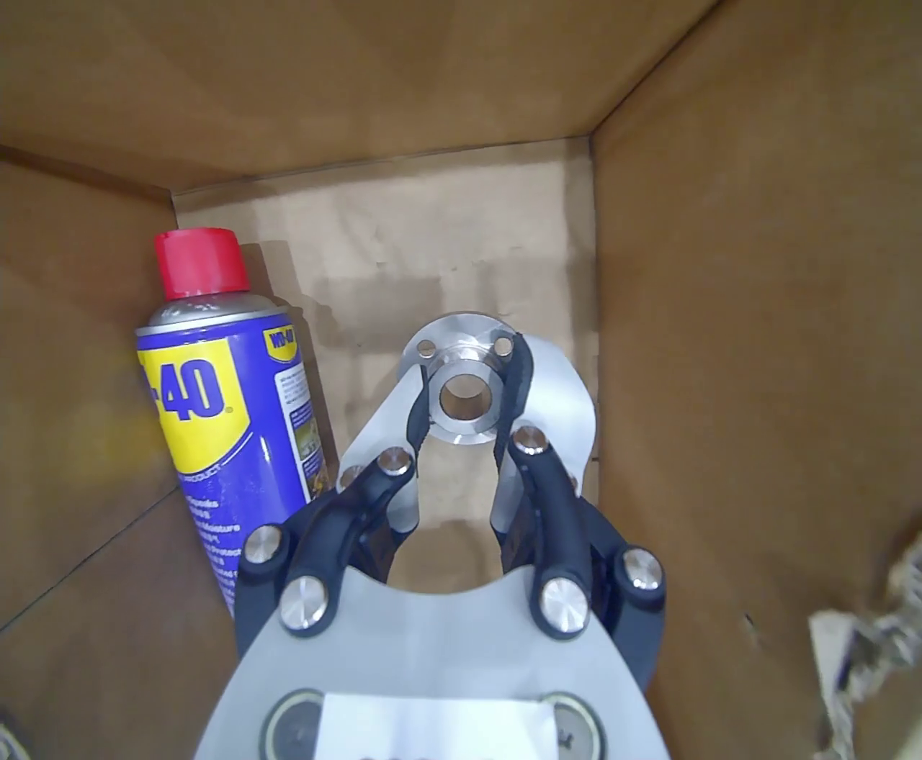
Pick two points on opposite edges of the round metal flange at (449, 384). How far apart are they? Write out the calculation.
Physical span ≈ 5.1 cm
Edges: (440, 438), (463, 312)
Span in pixels = √((463 − 440)² + (438 − 312)²) = 128 px
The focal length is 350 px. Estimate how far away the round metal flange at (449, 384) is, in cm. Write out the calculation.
Depth = focal length × physical span ÷ span in pixels = 350 × 5.1 ÷ 128 = 13.9 cm
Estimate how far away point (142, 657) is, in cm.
13.0
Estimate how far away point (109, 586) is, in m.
0.123
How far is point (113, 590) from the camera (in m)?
0.124
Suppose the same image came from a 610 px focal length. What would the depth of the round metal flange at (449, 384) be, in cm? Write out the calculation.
Depth = focal length × physical span ÷ span in pixels = 610 × 5.1 ÷ 128 = 24.3 cm
